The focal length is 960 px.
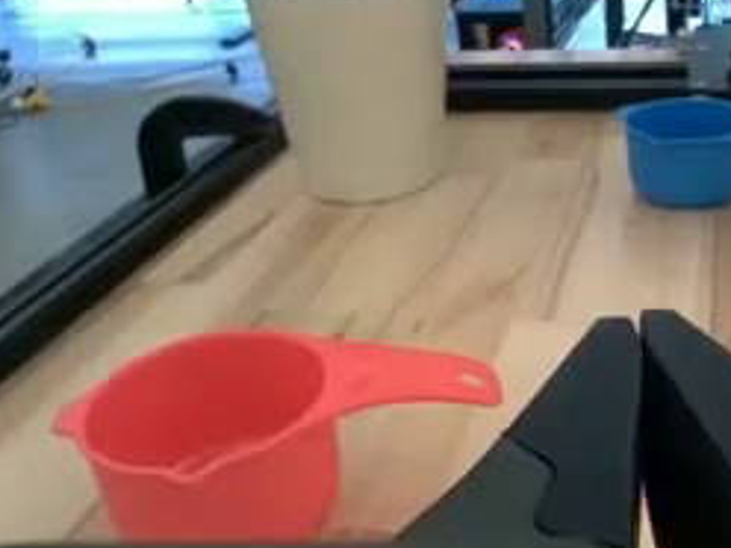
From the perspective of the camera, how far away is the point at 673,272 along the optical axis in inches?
19.48

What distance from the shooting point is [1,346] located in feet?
1.644

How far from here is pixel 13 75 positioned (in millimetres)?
4475

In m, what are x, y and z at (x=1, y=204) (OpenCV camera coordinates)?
(-1.119, -0.229, 3.242)

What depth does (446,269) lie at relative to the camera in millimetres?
537

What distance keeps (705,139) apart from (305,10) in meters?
0.248

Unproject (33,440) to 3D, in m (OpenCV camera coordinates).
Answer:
(-0.139, 0.070, 0.451)

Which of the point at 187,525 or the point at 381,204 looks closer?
the point at 187,525

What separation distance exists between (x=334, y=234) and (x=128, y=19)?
4.966 meters

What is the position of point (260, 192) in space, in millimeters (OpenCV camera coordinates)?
(-68, -57, 677)

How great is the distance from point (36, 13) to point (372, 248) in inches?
211.43

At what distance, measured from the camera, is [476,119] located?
0.766 m

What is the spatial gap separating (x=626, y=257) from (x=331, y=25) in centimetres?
22.1

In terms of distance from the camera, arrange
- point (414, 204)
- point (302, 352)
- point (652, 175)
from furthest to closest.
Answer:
point (414, 204) → point (652, 175) → point (302, 352)

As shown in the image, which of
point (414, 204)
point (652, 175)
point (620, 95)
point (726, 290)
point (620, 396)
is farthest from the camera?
point (620, 95)

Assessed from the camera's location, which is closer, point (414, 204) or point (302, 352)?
point (302, 352)

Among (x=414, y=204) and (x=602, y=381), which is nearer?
(x=602, y=381)

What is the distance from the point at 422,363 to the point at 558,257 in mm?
193

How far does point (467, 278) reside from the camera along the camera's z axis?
1.726 ft

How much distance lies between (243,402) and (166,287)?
0.615 feet

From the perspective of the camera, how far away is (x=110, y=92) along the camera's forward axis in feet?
14.206

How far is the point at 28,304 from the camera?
535mm

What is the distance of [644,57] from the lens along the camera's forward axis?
79.3cm
